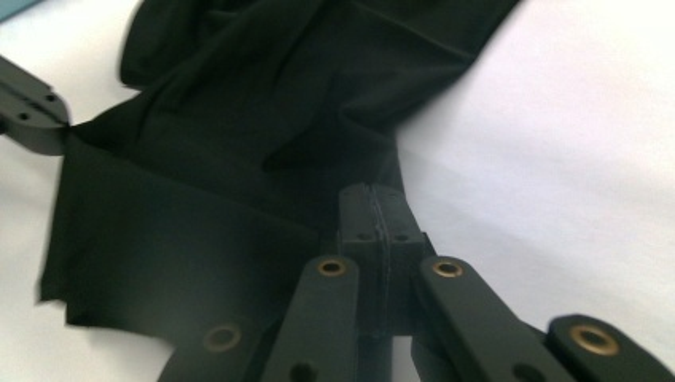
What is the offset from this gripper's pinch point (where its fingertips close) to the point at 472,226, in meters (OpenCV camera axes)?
(0.049, 0.009, 0.035)

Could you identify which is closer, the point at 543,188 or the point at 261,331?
the point at 261,331

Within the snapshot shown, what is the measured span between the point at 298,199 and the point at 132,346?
0.09 meters

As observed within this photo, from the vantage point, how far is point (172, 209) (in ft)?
0.52

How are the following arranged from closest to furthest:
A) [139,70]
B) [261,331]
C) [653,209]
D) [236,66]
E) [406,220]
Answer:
[261,331]
[406,220]
[653,209]
[236,66]
[139,70]

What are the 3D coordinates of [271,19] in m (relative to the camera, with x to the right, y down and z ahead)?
(-0.036, -0.095, 0.192)

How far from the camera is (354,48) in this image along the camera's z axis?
7.62 inches

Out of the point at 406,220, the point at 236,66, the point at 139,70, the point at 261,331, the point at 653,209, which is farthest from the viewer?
the point at 139,70

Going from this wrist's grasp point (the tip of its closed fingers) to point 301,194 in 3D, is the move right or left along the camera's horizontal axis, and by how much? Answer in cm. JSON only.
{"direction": "left", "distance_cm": 2.5}

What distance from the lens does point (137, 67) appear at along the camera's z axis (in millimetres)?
224

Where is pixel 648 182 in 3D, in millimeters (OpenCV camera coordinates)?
(132, -3, 146)

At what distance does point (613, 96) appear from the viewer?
171 millimetres

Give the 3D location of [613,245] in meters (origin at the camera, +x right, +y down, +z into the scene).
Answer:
(0.109, 0.022, 0.135)

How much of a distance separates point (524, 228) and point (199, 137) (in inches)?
6.29

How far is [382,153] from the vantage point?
0.17m

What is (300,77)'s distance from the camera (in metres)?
0.19

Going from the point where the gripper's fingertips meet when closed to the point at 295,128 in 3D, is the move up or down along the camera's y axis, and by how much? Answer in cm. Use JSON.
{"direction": "up", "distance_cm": 3.8}

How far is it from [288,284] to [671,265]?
0.14m

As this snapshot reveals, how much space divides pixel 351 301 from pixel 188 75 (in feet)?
0.56

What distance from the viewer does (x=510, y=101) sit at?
0.589 feet

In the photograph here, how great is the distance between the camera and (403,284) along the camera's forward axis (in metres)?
0.08

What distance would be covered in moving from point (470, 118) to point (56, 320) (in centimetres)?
21.6

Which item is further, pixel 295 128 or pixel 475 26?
pixel 475 26

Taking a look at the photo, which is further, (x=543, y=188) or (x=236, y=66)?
(x=236, y=66)

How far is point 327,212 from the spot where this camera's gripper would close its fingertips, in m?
0.04

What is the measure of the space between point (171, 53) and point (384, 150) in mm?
157

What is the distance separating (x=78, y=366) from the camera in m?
0.14
